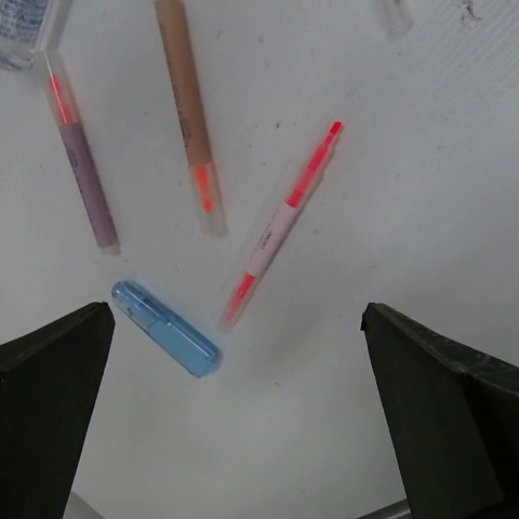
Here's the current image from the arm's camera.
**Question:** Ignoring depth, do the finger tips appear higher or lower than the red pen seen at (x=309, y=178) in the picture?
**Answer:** lower

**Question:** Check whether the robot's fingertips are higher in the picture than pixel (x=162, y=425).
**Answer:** yes

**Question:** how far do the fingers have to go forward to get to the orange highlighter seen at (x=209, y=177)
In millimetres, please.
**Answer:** 95

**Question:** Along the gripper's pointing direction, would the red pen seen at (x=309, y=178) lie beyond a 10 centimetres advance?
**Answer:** no

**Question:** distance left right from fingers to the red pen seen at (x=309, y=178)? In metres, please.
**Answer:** right by 0.033

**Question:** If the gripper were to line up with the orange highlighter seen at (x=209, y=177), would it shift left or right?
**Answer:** left

